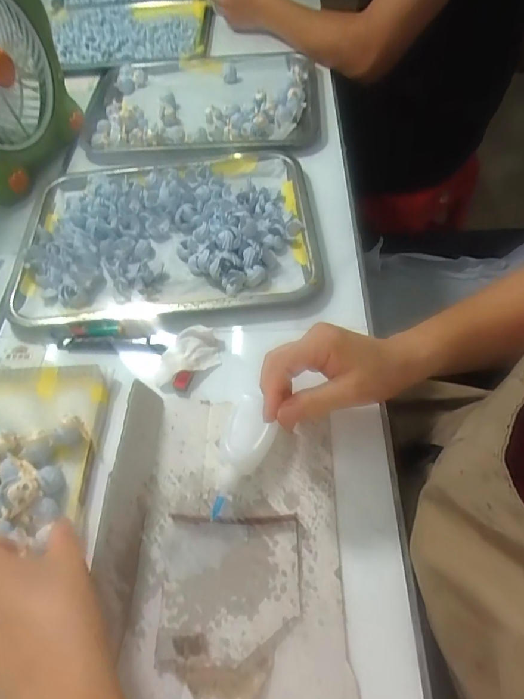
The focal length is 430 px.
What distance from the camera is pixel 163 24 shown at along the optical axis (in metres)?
0.78

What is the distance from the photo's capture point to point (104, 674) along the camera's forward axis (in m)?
0.21

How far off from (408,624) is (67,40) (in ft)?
3.45

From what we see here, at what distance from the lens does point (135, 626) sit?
1.007ft

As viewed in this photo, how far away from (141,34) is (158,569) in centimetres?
89.7

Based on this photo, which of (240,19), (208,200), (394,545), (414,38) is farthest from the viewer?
(240,19)

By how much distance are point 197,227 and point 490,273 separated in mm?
685

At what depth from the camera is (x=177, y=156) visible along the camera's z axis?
60.1 cm

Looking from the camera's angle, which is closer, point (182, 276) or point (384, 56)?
point (182, 276)

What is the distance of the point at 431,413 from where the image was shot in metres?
0.52

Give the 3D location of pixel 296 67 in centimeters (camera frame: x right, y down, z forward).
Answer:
(5.6, -46.2, 69.5)

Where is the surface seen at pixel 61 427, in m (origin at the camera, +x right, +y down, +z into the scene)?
(-0.176, 0.069, 0.373)

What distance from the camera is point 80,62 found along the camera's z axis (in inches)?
30.48

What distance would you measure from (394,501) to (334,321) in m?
0.18

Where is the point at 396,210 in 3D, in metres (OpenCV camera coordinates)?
(0.378, -0.391, 1.204)

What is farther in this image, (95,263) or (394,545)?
(95,263)

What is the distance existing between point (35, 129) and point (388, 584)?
0.67 metres

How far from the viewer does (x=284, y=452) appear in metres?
0.37

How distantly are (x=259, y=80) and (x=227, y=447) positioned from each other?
62.7 cm

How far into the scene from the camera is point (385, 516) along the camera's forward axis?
0.35 meters

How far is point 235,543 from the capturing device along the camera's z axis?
332 millimetres

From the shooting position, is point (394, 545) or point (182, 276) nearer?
point (394, 545)

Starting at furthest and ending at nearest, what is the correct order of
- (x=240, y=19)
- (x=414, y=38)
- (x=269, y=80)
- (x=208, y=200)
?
(x=240, y=19) → (x=414, y=38) → (x=269, y=80) → (x=208, y=200)
